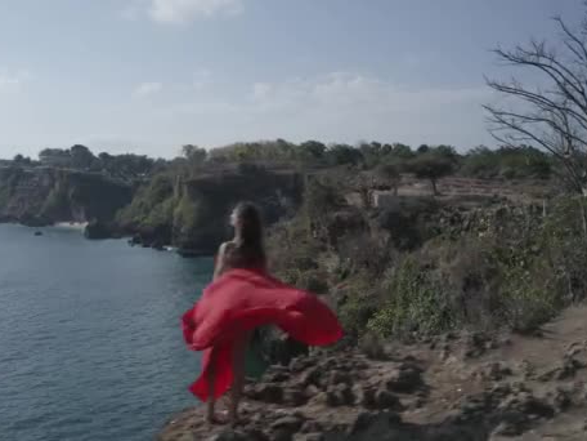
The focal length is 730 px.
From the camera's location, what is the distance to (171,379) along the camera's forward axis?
69.5 ft

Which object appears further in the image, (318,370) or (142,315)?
(142,315)

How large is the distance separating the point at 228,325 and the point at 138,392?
53.4ft

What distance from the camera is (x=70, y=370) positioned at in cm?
2203

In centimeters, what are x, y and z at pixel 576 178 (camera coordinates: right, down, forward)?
(452, -67, 1184)

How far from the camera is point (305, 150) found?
238ft

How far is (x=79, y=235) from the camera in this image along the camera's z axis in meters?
78.3

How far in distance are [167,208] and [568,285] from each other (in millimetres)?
65593

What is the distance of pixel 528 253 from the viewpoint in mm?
11973

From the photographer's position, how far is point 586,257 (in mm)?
9975

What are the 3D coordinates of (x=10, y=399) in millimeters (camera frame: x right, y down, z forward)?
(-7480, 4720, 19212)

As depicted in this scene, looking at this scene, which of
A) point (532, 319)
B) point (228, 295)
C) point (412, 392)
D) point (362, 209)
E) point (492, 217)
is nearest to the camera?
point (228, 295)

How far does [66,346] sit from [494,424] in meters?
22.6

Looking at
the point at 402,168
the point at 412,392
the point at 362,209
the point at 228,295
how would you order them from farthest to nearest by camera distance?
the point at 402,168, the point at 362,209, the point at 412,392, the point at 228,295

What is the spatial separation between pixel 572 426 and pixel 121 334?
78.9 feet

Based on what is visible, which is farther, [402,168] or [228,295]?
[402,168]

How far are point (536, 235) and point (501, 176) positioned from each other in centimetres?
2928

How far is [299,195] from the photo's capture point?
59.5 meters

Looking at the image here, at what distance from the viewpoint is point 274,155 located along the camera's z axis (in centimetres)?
7404

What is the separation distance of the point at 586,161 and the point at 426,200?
1465 centimetres

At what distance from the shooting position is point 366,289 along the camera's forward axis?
20.7 metres

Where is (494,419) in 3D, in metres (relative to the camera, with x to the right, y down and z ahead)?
(1.31, 1.30, 4.81)

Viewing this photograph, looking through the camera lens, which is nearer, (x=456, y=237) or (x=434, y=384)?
(x=434, y=384)
